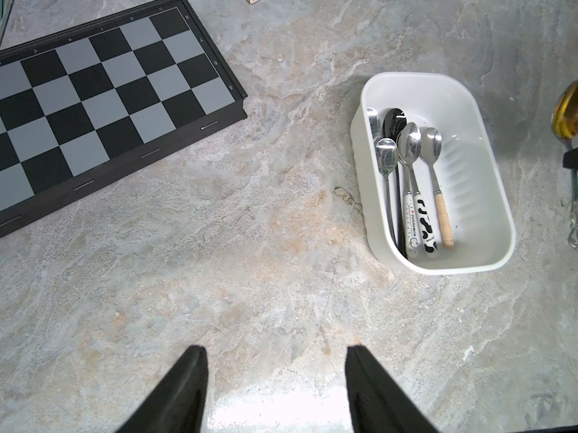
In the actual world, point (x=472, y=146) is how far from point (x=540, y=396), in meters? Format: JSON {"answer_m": 0.304}
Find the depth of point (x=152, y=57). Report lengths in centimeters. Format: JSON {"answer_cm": 30.5}
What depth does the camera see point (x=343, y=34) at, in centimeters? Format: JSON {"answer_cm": 42.4}
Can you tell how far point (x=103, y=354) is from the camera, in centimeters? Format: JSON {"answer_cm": 25.0}
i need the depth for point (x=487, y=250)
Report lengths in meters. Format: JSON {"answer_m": 0.308}
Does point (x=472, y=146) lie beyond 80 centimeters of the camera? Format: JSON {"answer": false}
